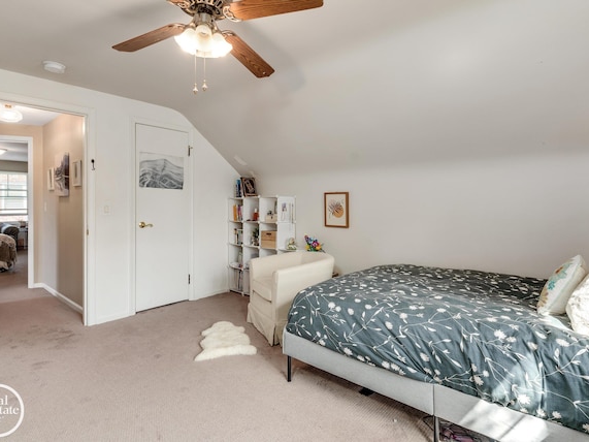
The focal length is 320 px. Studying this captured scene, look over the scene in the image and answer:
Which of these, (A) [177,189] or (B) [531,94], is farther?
(A) [177,189]

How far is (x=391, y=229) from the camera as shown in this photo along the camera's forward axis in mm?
3245

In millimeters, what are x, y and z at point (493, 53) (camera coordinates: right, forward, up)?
(1181, 1901, 994)

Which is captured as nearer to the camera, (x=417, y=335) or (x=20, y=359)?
(x=417, y=335)

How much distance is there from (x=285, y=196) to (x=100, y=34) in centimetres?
232

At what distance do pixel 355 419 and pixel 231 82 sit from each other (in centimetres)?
272

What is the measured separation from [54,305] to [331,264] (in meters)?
3.44

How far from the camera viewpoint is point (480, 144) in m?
2.55

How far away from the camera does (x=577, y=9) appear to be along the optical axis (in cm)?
157

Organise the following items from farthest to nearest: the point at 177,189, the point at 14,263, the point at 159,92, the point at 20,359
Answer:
the point at 14,263
the point at 177,189
the point at 159,92
the point at 20,359

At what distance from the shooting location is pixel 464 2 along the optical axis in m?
1.67

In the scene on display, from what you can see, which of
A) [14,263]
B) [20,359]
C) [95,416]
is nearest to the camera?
[95,416]

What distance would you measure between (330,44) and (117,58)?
1.65m

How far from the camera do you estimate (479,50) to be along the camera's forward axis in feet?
6.28

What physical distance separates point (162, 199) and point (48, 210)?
6.94 ft

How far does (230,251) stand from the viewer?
454cm

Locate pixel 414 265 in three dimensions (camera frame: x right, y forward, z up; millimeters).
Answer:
(1122, 3008, -420)

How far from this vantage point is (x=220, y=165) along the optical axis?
4.35m

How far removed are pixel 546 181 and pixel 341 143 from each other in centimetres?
168

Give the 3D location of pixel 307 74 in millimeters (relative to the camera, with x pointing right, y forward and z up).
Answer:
(107, 2548, 1156)

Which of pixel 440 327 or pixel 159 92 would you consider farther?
pixel 159 92

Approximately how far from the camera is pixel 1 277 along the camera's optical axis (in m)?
5.36

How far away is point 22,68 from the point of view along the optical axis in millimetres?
2709
